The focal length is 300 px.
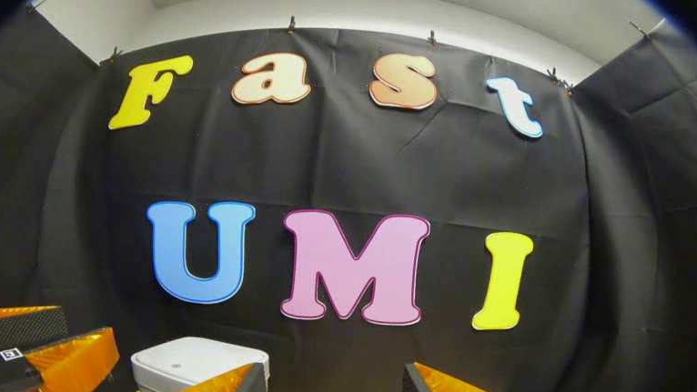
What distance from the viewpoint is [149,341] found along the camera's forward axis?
0.662 m

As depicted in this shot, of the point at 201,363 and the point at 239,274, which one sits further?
the point at 239,274

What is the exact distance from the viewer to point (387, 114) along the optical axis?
2.666 ft

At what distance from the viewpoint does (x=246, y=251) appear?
2.400ft

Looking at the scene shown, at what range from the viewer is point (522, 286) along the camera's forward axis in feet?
2.393

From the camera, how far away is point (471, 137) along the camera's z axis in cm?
80.8

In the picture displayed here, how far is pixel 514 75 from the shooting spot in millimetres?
879

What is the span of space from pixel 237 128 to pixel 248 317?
61.2 centimetres

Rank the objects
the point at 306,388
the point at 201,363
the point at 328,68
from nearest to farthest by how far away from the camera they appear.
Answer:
the point at 201,363 → the point at 306,388 → the point at 328,68

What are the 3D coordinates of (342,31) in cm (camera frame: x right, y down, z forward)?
(-0.6, -67.0, 86.9)

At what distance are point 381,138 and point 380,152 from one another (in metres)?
0.047

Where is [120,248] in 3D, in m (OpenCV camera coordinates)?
(-0.719, 0.151, 0.695)

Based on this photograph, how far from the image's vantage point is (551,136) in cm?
82.5

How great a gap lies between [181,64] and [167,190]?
0.529 m

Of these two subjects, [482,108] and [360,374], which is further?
[482,108]

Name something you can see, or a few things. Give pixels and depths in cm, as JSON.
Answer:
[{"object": "lid", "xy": [196, 360], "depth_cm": 38.3}]

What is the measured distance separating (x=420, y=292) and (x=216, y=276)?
562mm

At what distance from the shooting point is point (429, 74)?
85.8cm
